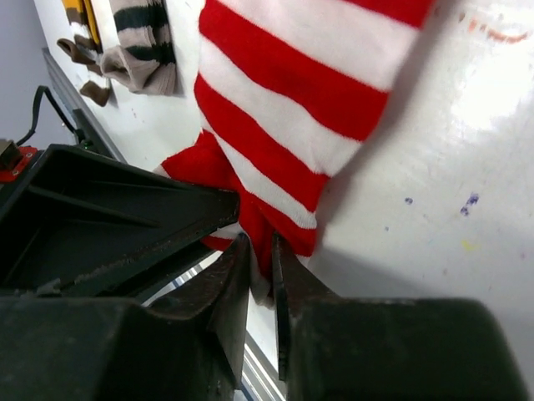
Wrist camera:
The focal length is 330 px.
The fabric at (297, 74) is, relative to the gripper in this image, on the right.
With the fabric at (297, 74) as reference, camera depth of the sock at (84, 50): farther.
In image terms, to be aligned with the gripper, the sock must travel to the right.
